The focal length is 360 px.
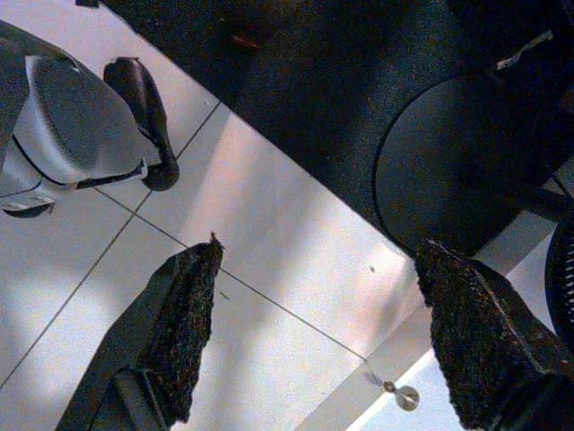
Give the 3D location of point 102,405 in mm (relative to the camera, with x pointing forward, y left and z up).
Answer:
(61, 31, -33)

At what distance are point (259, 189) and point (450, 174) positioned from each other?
365 millimetres

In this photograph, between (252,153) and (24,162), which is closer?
(24,162)

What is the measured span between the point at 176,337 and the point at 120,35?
603mm

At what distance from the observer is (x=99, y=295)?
2.151ft

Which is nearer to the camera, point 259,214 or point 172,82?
point 172,82

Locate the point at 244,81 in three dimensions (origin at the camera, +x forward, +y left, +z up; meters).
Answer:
(0.595, 0.070, 0.213)

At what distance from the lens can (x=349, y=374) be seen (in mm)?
816

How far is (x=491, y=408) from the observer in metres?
0.074

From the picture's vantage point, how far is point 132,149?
332 millimetres

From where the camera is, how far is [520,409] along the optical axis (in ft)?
0.226

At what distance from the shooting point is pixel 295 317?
0.747 m

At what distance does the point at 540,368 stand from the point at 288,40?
60.9 centimetres

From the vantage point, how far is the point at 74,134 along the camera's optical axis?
23.5 centimetres

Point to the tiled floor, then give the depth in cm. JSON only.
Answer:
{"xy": [269, 268], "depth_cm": 70.5}

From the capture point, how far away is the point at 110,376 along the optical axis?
6.5 cm

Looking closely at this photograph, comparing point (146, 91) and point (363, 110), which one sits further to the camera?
point (363, 110)

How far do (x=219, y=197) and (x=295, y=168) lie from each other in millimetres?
147
